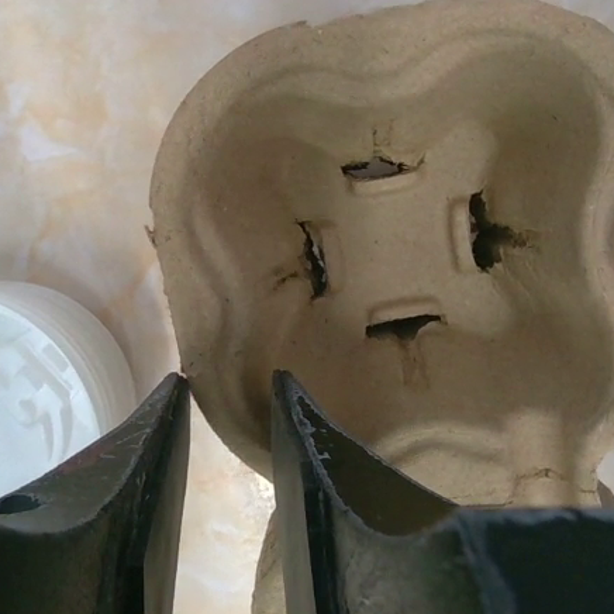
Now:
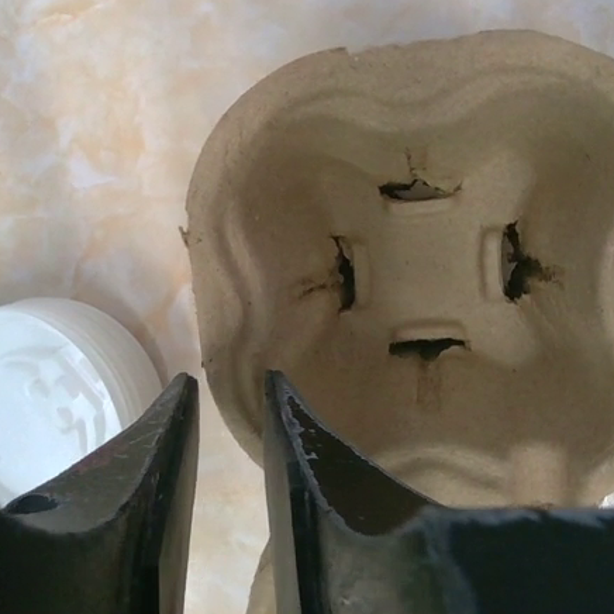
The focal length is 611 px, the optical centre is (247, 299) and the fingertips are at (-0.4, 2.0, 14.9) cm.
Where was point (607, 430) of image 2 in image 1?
[599, 389]
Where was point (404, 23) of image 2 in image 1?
out of view
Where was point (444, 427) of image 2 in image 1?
[436, 405]
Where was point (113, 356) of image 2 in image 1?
[81, 343]
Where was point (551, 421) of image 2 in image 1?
[539, 387]
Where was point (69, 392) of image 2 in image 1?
[32, 383]
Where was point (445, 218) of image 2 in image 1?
[411, 193]
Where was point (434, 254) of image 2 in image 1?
[403, 230]
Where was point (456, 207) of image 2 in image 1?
[421, 181]
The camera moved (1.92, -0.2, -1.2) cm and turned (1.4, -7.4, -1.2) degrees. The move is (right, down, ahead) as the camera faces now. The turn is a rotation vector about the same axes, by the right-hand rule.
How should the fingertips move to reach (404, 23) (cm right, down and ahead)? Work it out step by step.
Same point in image 1: out of view, so can't triangulate
Depth by eye ≈ 19.7 cm
Right of the camera = (x - centre x) × depth / focal length = (404 - 247) × 19.7 / 611 = 5.1 cm
Down from the camera = (y - centre y) × depth / focal length = (23 - 299) × 19.7 / 611 = -8.9 cm
From the fingertips = (right, down, depth) - fingertips = (5.1, -8.9, 19.7) - (-0.4, 2.0, 14.9) = (5.5, -10.9, 4.8) cm
Would the fingertips close on that exact spot? no
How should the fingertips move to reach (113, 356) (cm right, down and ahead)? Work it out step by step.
Same point in image 1: (81, 343)
Lens distortion: small
Without the rotation = (81, 343) rotated by (-1.4, 7.4, 1.2) degrees = (162, 354)
Parallax in x = 162 - 113 = 49 px
Pixels from centre = 162 - 247 = -85 px
Depth = (focal length × move right - pixels from centre × move ahead) / parallax = (611 × 1.92 - (-85) × (-1.2)) / 49 = (1173.12 - 102) / 49 = 1071.12 / 49 = 21.9 cm
Right of the camera = (x - centre x) × depth / focal length = (113 - 247) × 21.9 / 611 = -4.8 cm
Down from the camera = (y - centre y) × depth / focal length = (356 - 299) × 21.9 / 611 = 2.0 cm
From the fingertips = (right, down, depth) - fingertips = (-4.8, 2.0, 21.9) - (-0.4, 2.0, 14.9) = (-4.4, 0.0, 7.0) cm
Would the fingertips close on that exact spot? no
